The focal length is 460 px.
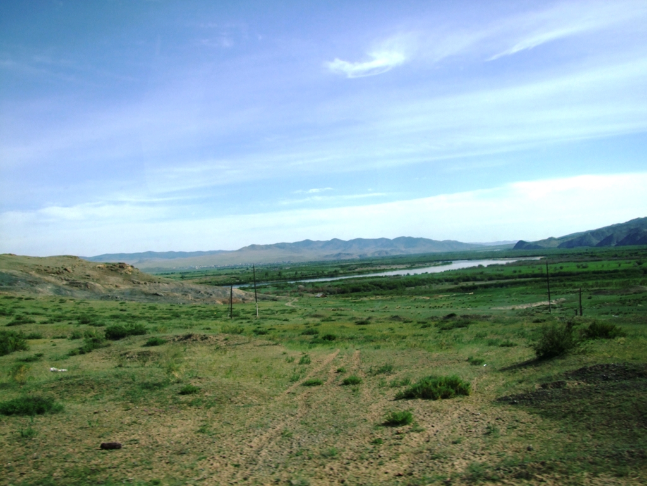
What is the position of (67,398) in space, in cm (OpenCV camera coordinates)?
(-737, 446, 1322)

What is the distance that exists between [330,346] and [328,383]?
30.9 feet

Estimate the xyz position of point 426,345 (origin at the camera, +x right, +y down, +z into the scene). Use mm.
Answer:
(5482, 5415, 24375)

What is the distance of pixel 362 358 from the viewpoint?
69.2 feet

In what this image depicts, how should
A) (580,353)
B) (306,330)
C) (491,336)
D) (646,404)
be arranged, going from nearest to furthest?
(646,404), (580,353), (491,336), (306,330)

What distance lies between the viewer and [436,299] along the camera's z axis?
66375mm

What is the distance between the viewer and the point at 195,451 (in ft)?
30.1

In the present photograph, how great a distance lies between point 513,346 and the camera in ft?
72.8

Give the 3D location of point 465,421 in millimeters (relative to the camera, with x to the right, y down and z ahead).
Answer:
(3291, 4108, 10609)

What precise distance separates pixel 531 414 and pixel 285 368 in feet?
33.4

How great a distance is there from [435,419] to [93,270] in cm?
7167

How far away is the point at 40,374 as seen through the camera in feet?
55.8

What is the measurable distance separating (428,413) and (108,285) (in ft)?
217

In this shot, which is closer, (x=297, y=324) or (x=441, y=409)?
(x=441, y=409)

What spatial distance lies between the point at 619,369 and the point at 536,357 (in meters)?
5.85

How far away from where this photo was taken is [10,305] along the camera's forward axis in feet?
143

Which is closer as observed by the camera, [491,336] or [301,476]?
[301,476]

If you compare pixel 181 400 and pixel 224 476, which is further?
pixel 181 400

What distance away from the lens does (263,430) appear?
1055 centimetres

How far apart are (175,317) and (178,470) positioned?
3541 cm

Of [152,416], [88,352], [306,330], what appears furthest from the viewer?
[306,330]

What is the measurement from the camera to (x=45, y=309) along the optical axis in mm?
42844

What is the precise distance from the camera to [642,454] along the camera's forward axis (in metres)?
7.42
